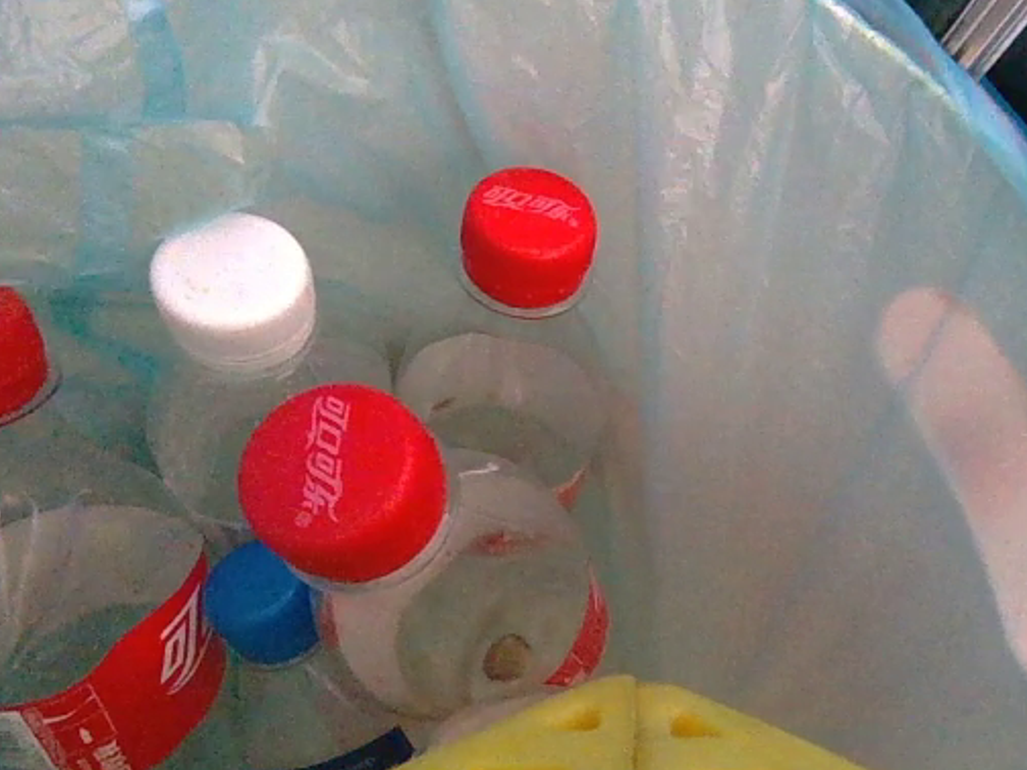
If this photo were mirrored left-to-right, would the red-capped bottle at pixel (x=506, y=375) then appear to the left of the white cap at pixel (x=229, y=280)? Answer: yes
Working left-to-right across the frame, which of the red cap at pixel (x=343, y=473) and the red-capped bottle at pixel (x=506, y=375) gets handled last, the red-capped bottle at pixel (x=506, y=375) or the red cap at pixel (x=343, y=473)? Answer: the red-capped bottle
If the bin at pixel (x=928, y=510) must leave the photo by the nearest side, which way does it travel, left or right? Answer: right
